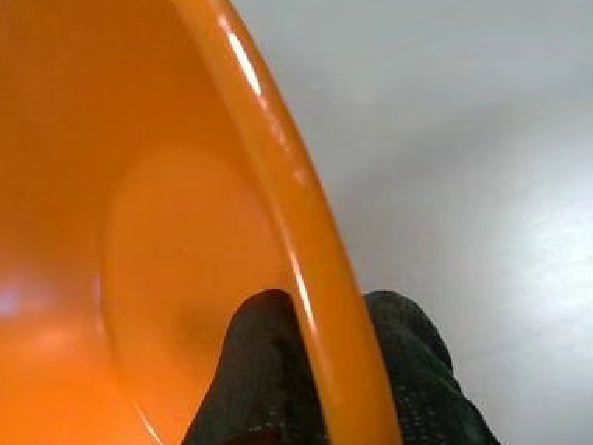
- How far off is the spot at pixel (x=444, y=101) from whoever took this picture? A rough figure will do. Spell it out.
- twenty-five centimetres
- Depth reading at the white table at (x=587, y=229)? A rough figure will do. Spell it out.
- twenty-one centimetres
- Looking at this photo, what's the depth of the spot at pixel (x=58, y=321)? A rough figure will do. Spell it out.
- nineteen centimetres
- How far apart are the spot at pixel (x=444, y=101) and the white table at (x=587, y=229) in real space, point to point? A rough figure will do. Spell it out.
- eight centimetres
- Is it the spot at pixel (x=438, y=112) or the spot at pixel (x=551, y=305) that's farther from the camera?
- the spot at pixel (x=438, y=112)
